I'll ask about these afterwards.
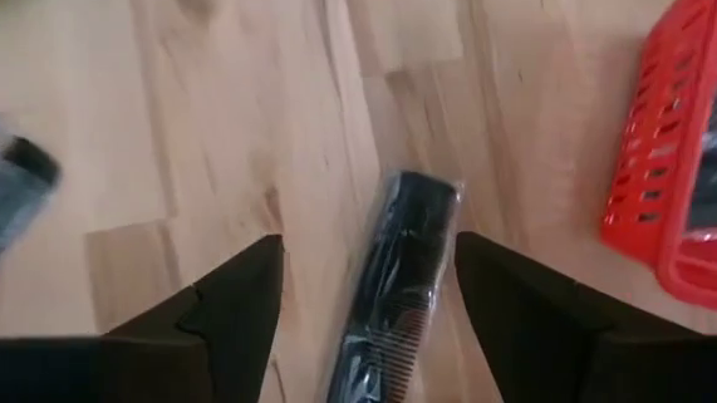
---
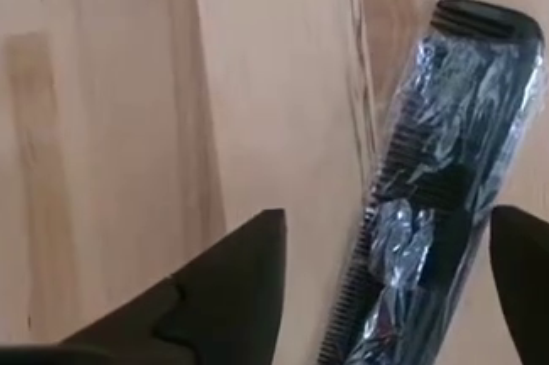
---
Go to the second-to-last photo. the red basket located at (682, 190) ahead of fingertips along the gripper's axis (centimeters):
0.6
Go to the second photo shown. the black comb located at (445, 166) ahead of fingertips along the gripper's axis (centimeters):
3.2
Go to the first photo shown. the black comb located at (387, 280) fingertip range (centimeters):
5.9
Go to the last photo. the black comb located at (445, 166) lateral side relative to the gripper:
right
